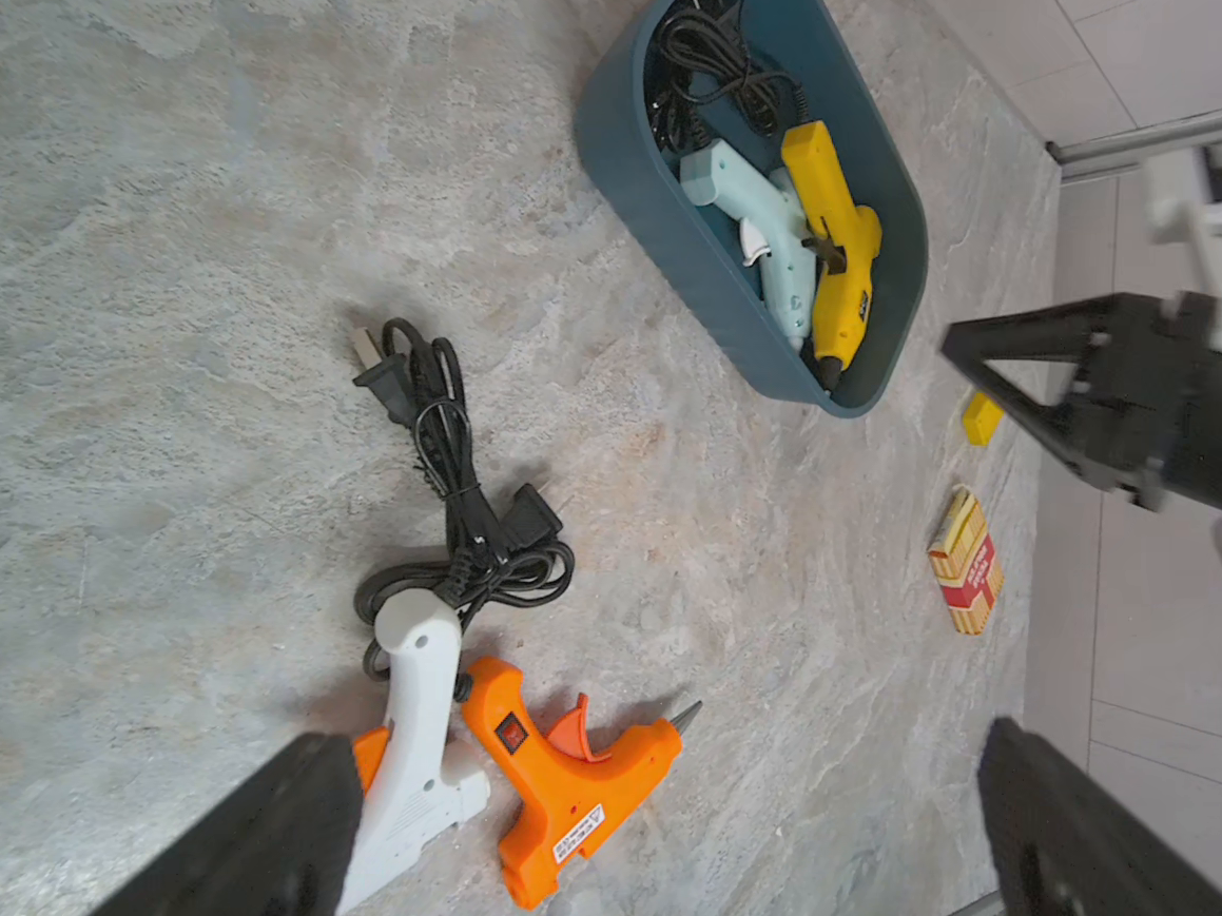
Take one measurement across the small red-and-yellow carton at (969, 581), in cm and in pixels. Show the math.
True size ≈ 11.0 cm
Endpoints: (948, 506), (984, 630)
Size in the image = √((984 - 948)² + (630 - 506)²) = 129 px
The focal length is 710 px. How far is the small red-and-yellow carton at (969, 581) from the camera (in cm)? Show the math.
Depth = focal length · true size / size in the image = 710 · 11.0 / 129 = 60.5 cm
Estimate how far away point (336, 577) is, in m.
0.280
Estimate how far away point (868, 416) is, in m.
0.530
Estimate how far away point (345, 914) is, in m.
0.281
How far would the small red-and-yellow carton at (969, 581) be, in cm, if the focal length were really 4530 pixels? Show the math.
Depth = focal length · true size / size in the image = 4530 · 11.0 / 129 = 386.3 cm
